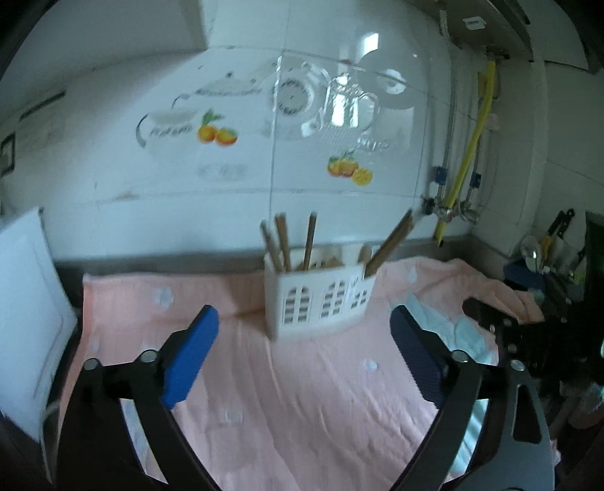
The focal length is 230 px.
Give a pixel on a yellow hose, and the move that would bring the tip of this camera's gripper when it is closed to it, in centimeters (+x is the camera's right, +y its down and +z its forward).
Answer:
(472,147), offset (40.1, -26.5, 28.3)

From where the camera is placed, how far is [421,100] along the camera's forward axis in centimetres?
39.5

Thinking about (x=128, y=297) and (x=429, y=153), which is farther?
(x=429, y=153)

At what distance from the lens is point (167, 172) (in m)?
0.320

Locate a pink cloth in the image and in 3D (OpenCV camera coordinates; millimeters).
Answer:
(287, 397), at (-24, 214, 276)

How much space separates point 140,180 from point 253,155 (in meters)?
0.200

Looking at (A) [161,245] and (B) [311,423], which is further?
(A) [161,245]

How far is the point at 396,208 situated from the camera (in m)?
0.496

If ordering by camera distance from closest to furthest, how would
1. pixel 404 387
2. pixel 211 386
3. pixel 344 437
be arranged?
pixel 344 437, pixel 211 386, pixel 404 387

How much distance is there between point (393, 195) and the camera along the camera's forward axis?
0.478m

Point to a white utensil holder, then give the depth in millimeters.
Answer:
[317, 298], 350 millimeters

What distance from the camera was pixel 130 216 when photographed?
0.325 m

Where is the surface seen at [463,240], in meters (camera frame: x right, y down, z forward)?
(0.501, -0.013, 0.610)

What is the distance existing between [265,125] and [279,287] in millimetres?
255

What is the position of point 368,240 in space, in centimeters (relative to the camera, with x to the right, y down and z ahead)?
(14.4, -0.8, 50.9)

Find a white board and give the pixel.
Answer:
(26, 314)

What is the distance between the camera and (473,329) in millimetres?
401

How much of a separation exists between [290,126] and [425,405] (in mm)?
498

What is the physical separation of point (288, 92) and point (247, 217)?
22.9 centimetres

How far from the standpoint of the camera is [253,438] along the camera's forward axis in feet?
0.686

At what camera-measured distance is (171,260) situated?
0.371 meters
